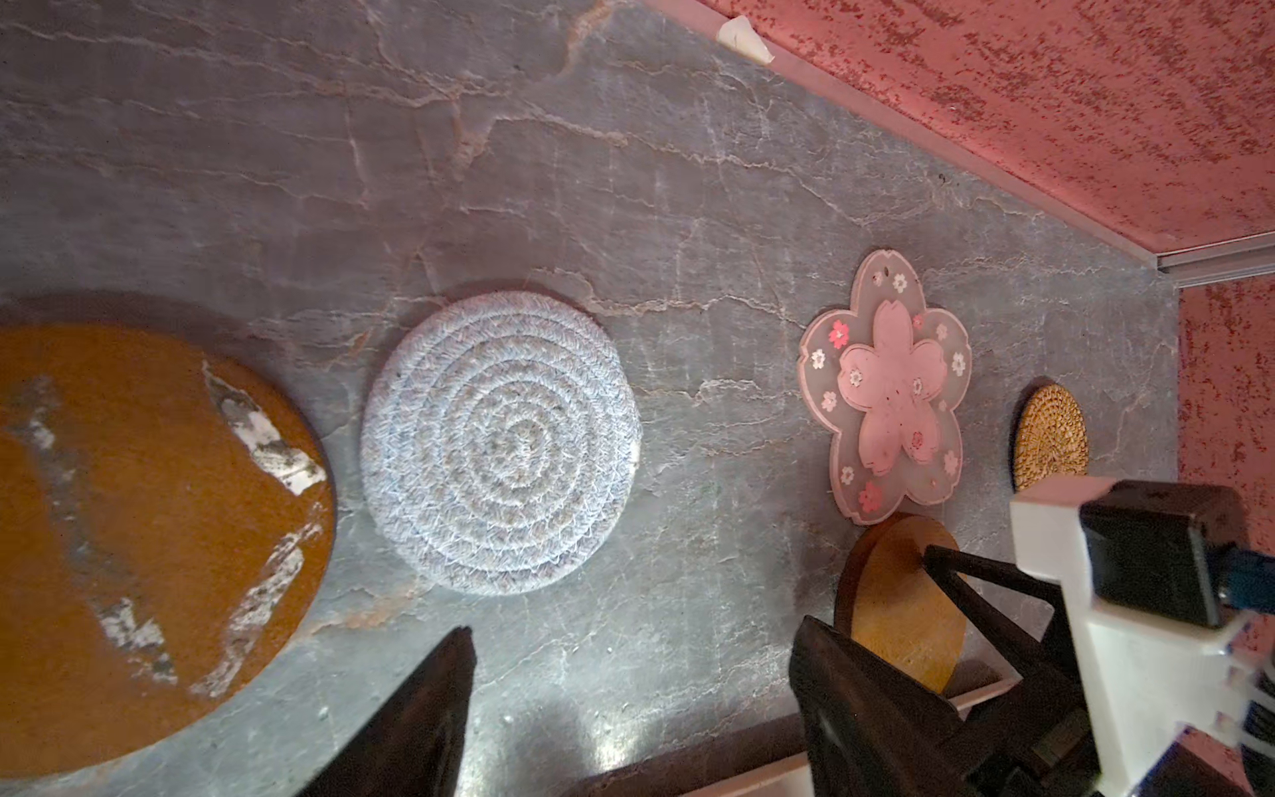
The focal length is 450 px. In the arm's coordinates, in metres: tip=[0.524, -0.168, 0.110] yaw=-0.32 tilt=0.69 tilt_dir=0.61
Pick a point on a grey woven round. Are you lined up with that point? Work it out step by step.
Grey woven round: at (503, 441)
Where the gripper would land, going straight down: (532, 548)
Offset right in the picture ~ -0.013 m
Offset up in the picture ~ 0.039 m
Picture right, in the arm's axes = (cos(yaw), sin(yaw)) = (cos(-0.32), sin(-0.32)) = (0.949, -0.315)
Picture up, in the arm's axes = (-sin(yaw), cos(yaw)) = (0.315, 0.949)
Move = offset right * picture right + offset up * picture up = -0.013 * (0.949, -0.315) + 0.039 * (0.315, 0.949) = (0.000, 0.041) m
Target = tip + move = (0.524, -0.168) + (0.000, 0.041) = (0.524, -0.127) m
Length of the move = sqrt(0.000**2 + 0.041**2) = 0.041 m
Lined up (within 0.02 m)? 0.041 >= 0.02, so no
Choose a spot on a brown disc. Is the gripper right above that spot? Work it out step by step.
Brown disc: at (896, 607)
Where the gripper would land, going straight down: (532, 548)
Offset right in the picture ~ 0.209 m
Offset up in the picture ~ -0.053 m
Picture right, in the arm's axes = (cos(yaw), sin(yaw)) = (cos(-0.32), sin(-0.32)) = (0.949, -0.315)
Picture up, in the arm's axes = (-sin(yaw), cos(yaw)) = (0.315, 0.949)
Move = offset right * picture right + offset up * picture up = 0.209 * (0.949, -0.315) + (-0.053) * (0.315, 0.949) = (0.182, -0.116) m
Target = tip + move = (0.524, -0.168) + (0.182, -0.116) = (0.706, -0.284) m
Length of the move = sqrt(0.182**2 + (-0.116)**2) = 0.216 m
Lined up (within 0.02 m)? 0.216 >= 0.02, so no
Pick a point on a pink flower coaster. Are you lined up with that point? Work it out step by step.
Pink flower coaster: at (886, 399)
Where the gripper would land, going straight down: (532, 548)
Offset right in the picture ~ 0.214 m
Offset up in the picture ~ 0.059 m
Picture right, in the arm's axes = (cos(yaw), sin(yaw)) = (cos(-0.32), sin(-0.32)) = (0.949, -0.315)
Picture up, in the arm's axes = (-sin(yaw), cos(yaw)) = (0.315, 0.949)
Move = offset right * picture right + offset up * picture up = 0.214 * (0.949, -0.315) + 0.059 * (0.315, 0.949) = (0.222, -0.011) m
Target = tip + move = (0.524, -0.168) + (0.222, -0.011) = (0.746, -0.179) m
Length of the move = sqrt(0.222**2 + (-0.011)**2) = 0.222 m
Lined up (within 0.02 m)? 0.222 >= 0.02, so no
